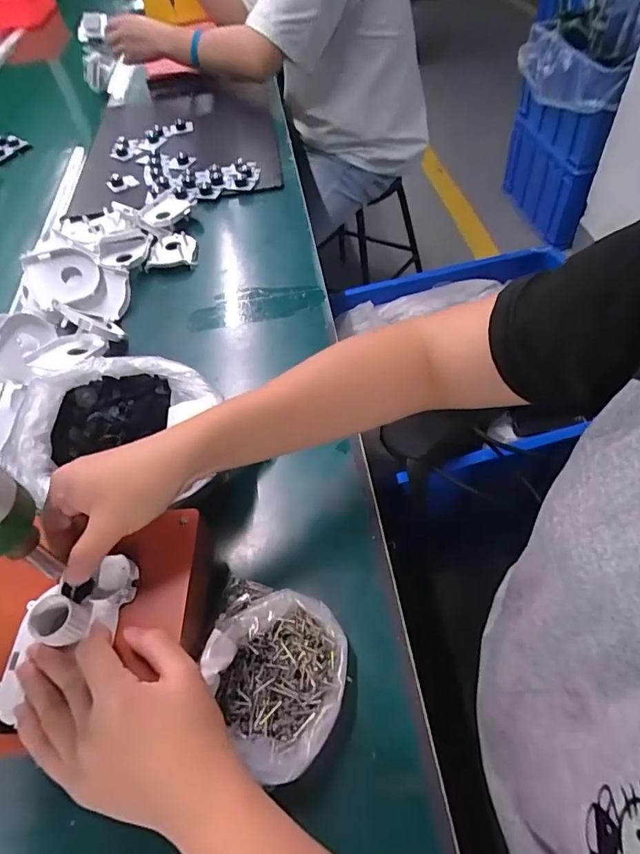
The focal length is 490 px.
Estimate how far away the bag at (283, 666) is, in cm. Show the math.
Opposite edges: (271, 589), (271, 788)
True size ≈ 13.9 cm
Apparent size = 788 - 589 = 199 px
Depth = focal length · true size / apparent size = 490 · 13.9 / 199 = 34.2 cm
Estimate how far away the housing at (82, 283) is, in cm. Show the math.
Opposite edges: (23, 272), (130, 289)
True size ≈ 13.8 cm
Apparent size = √((130 - 23)² + (289 - 272)²) = 108 px
Depth = focal length · true size / apparent size = 490 · 13.8 / 108 = 62.6 cm
